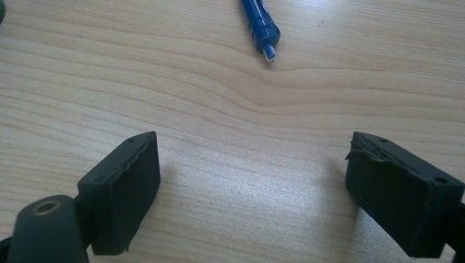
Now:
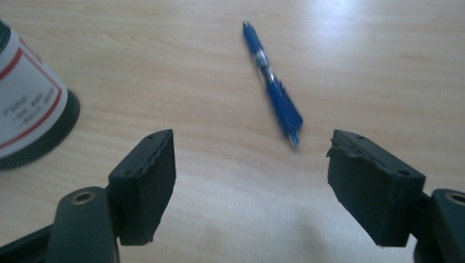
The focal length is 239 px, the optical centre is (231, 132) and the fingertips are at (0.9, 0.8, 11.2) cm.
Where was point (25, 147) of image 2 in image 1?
out of view
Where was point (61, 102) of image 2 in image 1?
out of view
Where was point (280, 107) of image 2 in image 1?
[254, 18]
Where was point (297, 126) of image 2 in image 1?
[273, 40]
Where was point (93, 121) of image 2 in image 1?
[23, 26]
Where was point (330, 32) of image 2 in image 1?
out of view
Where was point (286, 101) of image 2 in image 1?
[264, 16]
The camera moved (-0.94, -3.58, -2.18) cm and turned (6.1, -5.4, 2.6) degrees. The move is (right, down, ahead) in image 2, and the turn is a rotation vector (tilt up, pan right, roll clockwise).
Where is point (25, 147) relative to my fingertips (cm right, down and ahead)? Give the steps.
In image 1: out of view, so can't triangulate
Estimated depth ≈ 16.2 cm
Right of the camera ≈ -14.1 cm
Down from the camera ≈ 1.1 cm
Offset = (right, down, depth) - fingertips = (-14.1, 1.1, 16.2) - (0.9, 0.8, 11.2) = (-15.0, 0.3, 5.0) cm
If I closed now, would that point be between the fingertips? no
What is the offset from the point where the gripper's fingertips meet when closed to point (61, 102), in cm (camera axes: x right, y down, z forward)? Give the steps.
In image 1: out of view, so can't triangulate
Estimated depth ≈ 17.9 cm
Right of the camera = (x - centre x) × depth / focal length = (61 - 231) × 17.9 / 239 = -12.7 cm
Down from the camera = (y - centre y) × depth / focal length = (102 - 132) × 17.9 / 239 = -2.2 cm
Offset = (right, down, depth) - fingertips = (-12.7, -2.2, 17.9) - (0.9, 0.8, 11.2) = (-13.6, -3.0, 6.7) cm
If I closed now, would that point be between the fingertips? no
